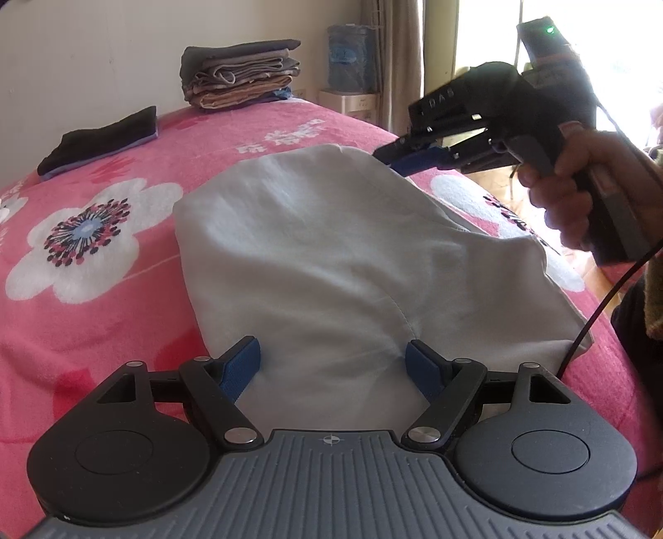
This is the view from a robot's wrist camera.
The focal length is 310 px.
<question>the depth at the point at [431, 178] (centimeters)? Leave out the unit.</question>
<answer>32.3</answer>
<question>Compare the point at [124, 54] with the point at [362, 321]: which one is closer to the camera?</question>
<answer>point at [362, 321]</answer>
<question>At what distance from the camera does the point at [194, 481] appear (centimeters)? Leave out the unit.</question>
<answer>4.6</answer>
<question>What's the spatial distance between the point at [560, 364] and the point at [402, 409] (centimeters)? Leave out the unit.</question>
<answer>10.7</answer>
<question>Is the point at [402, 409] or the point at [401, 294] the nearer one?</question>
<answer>point at [402, 409]</answer>
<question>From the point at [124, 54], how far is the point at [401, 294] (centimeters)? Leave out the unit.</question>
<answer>158.7</answer>
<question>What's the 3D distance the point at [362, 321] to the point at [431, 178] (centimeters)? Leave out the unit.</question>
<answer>23.2</answer>
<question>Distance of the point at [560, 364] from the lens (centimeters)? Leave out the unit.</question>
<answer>14.3</answer>
